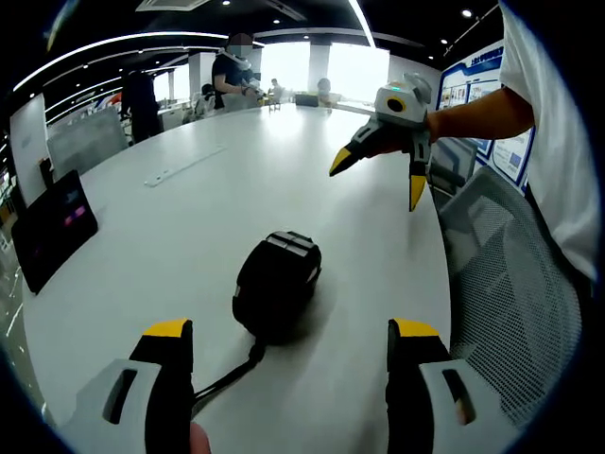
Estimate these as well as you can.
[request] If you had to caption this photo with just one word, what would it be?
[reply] Tabletop
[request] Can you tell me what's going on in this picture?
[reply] A dark, chunky object with a strap lies on a long pale table in a bright office, while someone on the right reaches over the table with a yellow-tipped gripper.
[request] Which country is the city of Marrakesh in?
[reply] Morocco
[request] Determine whether the tape measure at (276,285) or the spot at (196,284) is closer to the camera. Use a full sentence.
[reply] Between the tape measure at (276,285) and the spot at (196,284), the one closer to the camera is the tape measure at (276,285).
[request] What distance separates the spot at (314,401) from the camera? Use a full sentence.
[reply] As far as I can tell, the spot at (314,401) is 12.5cm from the camera.
[request] Which one is more distant from the lens: the spot at (201,297) or the spot at (237,99)? Use a full sentence.
[reply] In terms of distance to the camera, between the spot at (201,297) and the spot at (237,99) the larger belongs to the spot at (237,99).
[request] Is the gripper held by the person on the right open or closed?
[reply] Open
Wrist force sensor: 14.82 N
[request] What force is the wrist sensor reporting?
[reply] 14.82 N
